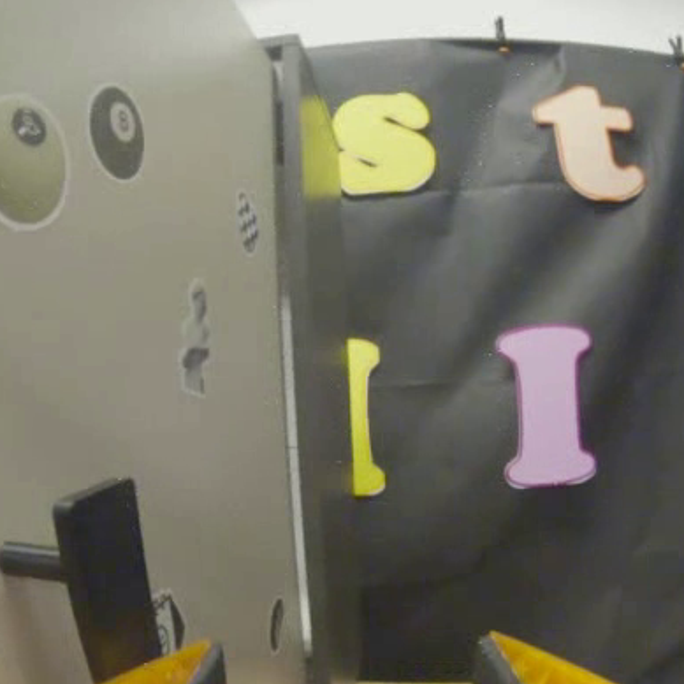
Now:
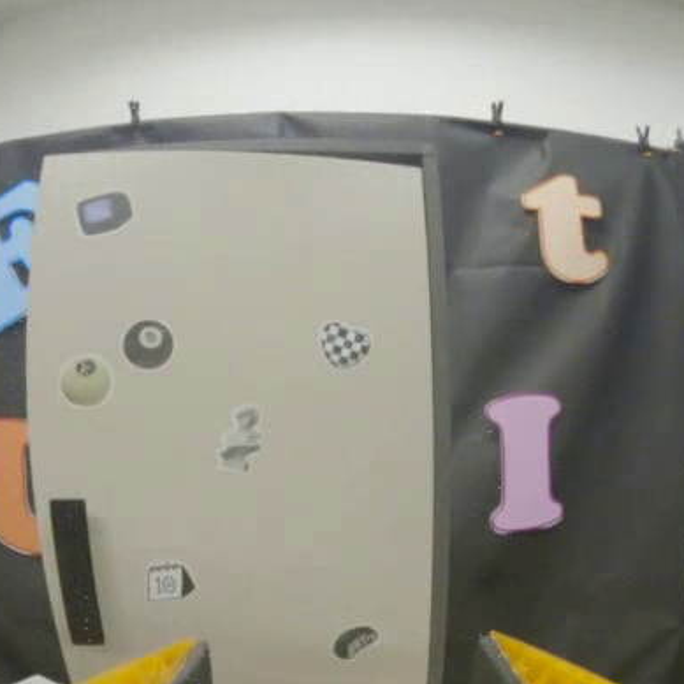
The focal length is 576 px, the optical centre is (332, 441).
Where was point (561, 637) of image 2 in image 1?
[596, 617]
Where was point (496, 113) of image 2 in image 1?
[499, 29]
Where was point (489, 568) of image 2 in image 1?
[506, 530]
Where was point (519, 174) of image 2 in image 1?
[530, 89]
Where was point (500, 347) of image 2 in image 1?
[515, 273]
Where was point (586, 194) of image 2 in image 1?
[611, 105]
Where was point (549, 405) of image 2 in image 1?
[576, 339]
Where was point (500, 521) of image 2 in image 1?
[517, 474]
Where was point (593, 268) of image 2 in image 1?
[625, 184]
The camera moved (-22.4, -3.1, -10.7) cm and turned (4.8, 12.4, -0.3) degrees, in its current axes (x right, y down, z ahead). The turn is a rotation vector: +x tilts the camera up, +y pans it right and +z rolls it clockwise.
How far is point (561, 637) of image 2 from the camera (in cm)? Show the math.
Match in image 1: (596, 617)
Lens distortion: too large to triangulate
Depth by eye: about 116.7 cm
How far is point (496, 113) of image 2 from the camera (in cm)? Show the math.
Match in image 1: (499, 29)
Lens distortion: too large to triangulate
Depth by eye: about 107.3 cm
